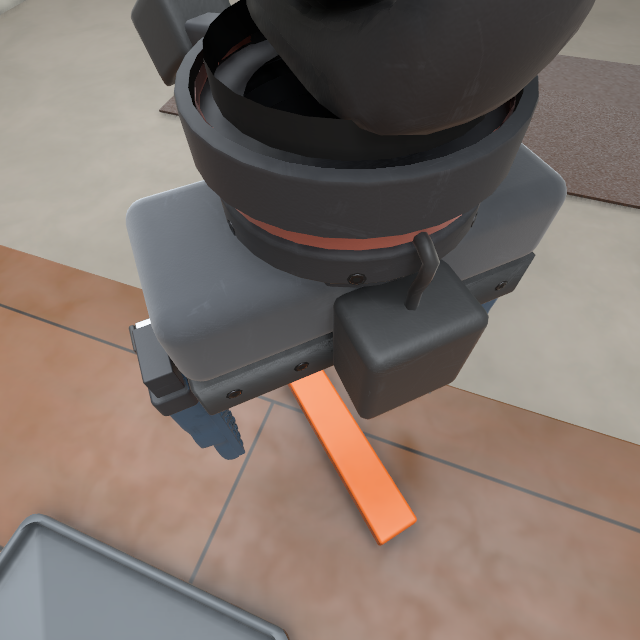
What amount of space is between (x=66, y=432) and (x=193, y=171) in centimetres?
172.0

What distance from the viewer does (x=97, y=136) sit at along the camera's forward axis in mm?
1958

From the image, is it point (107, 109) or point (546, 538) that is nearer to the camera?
point (546, 538)

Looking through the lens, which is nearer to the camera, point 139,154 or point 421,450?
point 421,450

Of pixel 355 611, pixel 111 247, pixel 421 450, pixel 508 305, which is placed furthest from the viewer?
pixel 111 247

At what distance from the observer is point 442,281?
9.8 centimetres

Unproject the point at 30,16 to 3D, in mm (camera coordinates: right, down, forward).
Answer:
(-1927, -2020, 2731)

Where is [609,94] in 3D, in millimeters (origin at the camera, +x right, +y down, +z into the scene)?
(1414, -1101, 2004)

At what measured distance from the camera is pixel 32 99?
2.157 m

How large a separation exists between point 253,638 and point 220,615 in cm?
2.1

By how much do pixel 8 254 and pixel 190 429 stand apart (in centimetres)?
33.9

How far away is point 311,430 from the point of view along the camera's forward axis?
0.912ft

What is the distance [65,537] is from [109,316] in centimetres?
16.2

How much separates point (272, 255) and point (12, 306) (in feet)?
1.164

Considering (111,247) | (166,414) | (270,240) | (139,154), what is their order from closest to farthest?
(270,240) < (166,414) < (111,247) < (139,154)

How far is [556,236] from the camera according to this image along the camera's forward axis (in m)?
1.528

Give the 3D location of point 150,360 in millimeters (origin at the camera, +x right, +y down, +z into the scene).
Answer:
(-50, 12, 122)

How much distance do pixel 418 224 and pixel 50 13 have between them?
3827mm

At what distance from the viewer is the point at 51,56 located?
2414mm

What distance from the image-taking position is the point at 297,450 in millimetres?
271

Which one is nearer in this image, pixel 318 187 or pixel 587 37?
pixel 318 187

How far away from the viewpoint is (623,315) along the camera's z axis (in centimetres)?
133.1

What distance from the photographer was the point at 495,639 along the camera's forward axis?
21.5cm
